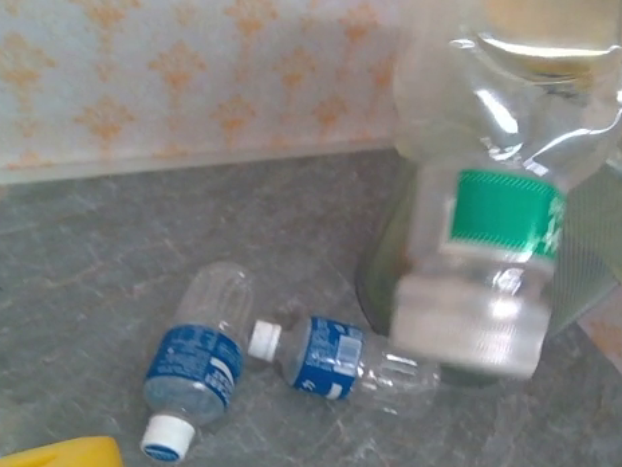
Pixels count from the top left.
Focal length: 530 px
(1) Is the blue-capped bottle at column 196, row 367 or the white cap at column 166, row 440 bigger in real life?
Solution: the blue-capped bottle
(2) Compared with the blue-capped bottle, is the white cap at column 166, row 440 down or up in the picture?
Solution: down
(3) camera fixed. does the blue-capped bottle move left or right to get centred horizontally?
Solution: right
